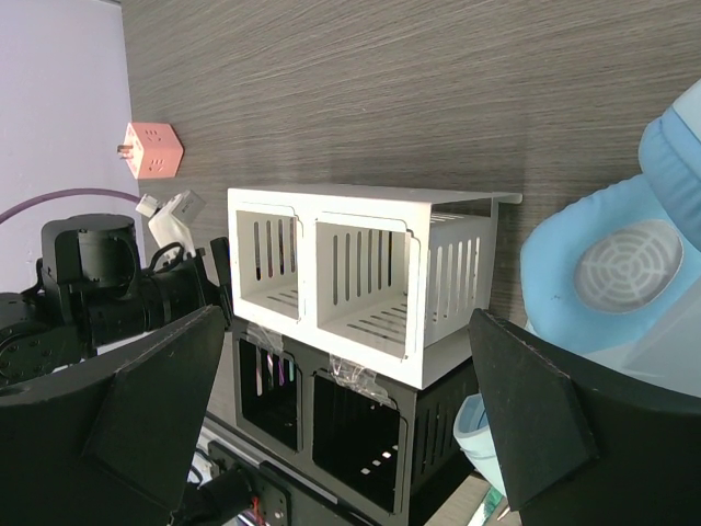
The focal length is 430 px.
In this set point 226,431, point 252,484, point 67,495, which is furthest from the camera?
point 226,431

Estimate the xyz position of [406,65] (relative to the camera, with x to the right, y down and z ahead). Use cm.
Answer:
(4.7, -16.9, 36.6)

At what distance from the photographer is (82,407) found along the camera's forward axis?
7.2cm

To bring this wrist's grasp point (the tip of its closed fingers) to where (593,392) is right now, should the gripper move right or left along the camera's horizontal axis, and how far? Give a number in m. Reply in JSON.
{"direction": "right", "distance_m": 0.045}

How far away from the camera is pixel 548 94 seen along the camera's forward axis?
29.6 centimetres

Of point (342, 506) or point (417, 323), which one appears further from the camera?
point (342, 506)

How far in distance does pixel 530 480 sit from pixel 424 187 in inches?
11.79

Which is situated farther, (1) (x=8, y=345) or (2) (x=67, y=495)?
(1) (x=8, y=345)

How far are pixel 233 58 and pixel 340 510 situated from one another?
568 millimetres

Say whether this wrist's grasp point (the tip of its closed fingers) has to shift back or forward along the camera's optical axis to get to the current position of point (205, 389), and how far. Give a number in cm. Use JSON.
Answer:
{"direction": "back", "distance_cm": 1.9}

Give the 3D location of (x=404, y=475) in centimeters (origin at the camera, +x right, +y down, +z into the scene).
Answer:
(3.3, 13.2, 26.5)

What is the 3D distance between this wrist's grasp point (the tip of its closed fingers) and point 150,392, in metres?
0.07

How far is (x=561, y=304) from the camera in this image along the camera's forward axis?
24.8 centimetres

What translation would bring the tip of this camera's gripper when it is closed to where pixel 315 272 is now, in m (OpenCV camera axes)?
(-0.022, -0.011, 0.140)

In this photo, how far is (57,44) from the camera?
65.8cm

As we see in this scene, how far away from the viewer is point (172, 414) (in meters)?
0.11

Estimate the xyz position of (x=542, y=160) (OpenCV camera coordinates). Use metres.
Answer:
(0.137, -0.073, 0.306)

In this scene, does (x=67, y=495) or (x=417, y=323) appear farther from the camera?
(x=417, y=323)

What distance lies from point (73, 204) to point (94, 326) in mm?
423

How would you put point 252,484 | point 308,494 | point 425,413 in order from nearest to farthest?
point 425,413
point 308,494
point 252,484

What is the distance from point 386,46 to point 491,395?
13.42 inches

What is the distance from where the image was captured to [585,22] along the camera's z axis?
275 millimetres

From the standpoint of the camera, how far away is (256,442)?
2.032ft

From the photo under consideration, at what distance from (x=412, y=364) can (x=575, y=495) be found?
0.558 ft

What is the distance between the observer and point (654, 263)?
24.5 cm

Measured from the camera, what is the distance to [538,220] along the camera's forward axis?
1.030 feet

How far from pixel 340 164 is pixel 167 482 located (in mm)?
364
